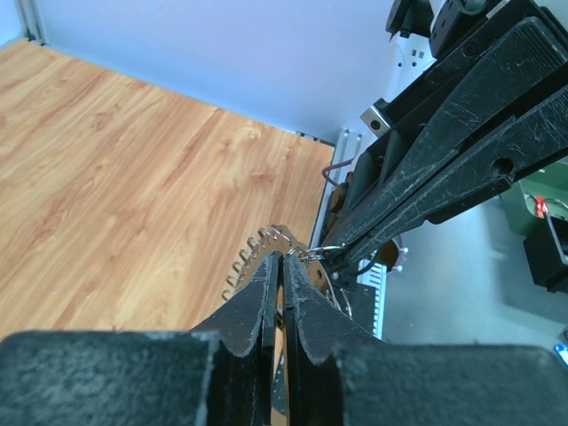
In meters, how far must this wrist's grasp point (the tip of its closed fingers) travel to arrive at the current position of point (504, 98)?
0.110

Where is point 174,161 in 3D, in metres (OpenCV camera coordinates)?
(-0.193, -0.091, 0.677)

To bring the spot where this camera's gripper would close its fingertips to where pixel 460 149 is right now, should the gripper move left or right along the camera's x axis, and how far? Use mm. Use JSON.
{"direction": "right", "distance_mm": 77}

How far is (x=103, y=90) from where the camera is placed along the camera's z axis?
2.483 ft

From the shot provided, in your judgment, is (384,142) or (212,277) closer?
(384,142)

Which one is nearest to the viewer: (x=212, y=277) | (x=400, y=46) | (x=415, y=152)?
(x=415, y=152)

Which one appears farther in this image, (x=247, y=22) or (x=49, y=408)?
(x=247, y=22)

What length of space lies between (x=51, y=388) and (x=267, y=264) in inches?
4.01

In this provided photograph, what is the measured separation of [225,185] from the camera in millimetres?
666

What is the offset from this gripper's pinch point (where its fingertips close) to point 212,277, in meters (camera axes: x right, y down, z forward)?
(-0.100, 0.073, 0.396)

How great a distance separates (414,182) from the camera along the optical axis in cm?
16.3

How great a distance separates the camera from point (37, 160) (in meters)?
0.609

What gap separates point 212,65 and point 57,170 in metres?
0.388

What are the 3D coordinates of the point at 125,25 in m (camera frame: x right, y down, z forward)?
(-0.333, -0.394, 0.802)

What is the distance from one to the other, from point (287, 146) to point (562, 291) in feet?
1.847

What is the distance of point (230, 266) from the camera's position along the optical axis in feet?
1.845

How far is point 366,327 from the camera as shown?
54.2 centimetres

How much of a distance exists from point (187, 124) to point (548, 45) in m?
0.681

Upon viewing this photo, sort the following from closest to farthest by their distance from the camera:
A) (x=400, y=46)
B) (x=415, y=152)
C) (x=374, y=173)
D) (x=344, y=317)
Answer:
1. (x=344, y=317)
2. (x=415, y=152)
3. (x=374, y=173)
4. (x=400, y=46)

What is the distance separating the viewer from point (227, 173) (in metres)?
0.687

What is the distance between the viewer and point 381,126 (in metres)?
0.215

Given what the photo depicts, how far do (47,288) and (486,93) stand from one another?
52.2 cm

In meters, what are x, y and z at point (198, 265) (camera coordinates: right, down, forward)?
(-0.123, 0.076, 0.551)

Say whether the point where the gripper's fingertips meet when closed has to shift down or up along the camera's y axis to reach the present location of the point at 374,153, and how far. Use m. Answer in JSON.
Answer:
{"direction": "up", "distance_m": 0.052}

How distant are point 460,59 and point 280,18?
2.070 ft

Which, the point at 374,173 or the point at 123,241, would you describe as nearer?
the point at 374,173

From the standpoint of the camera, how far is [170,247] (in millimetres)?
560
